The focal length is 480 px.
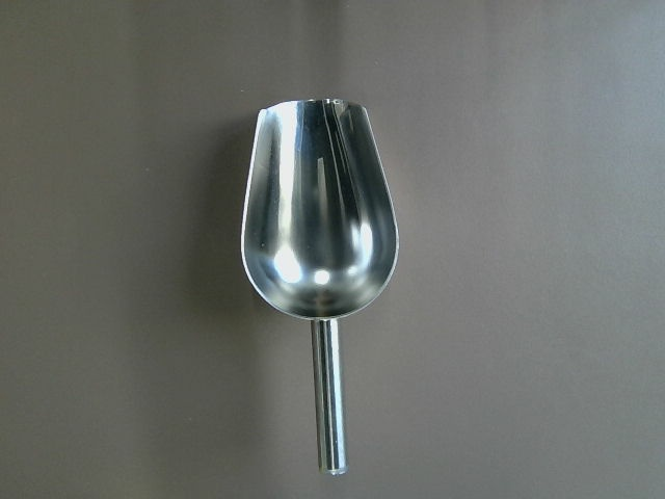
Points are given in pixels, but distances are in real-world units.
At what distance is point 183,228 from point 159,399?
0.405 feet

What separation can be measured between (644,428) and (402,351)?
0.19 metres

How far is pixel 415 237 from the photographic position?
335 millimetres

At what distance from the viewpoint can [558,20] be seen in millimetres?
325

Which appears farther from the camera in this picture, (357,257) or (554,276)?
(554,276)

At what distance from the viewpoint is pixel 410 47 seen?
325mm

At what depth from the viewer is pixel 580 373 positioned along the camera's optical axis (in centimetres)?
34.5

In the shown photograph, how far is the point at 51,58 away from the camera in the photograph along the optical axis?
0.32 m

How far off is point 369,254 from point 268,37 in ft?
0.53

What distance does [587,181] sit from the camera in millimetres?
334

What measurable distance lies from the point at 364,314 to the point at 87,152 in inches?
8.66

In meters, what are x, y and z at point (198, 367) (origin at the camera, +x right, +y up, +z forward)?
(-0.095, -0.085, 0.340)

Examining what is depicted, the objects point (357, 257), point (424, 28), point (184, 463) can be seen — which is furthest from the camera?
point (184, 463)

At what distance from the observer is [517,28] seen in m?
0.33

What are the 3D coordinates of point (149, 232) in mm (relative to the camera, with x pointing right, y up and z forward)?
(-127, 11, 331)

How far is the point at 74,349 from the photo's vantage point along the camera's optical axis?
0.34 meters

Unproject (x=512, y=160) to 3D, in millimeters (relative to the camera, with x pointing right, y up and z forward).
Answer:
(124, 60, 332)

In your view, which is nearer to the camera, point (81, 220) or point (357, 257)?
point (357, 257)

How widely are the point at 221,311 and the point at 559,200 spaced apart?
24.8 cm

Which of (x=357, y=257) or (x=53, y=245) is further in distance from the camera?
(x=53, y=245)

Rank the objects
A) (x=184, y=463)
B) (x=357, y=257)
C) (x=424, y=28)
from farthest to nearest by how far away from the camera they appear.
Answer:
(x=184, y=463) → (x=424, y=28) → (x=357, y=257)

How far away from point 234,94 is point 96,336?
19.4 cm

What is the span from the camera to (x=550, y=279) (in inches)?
13.36
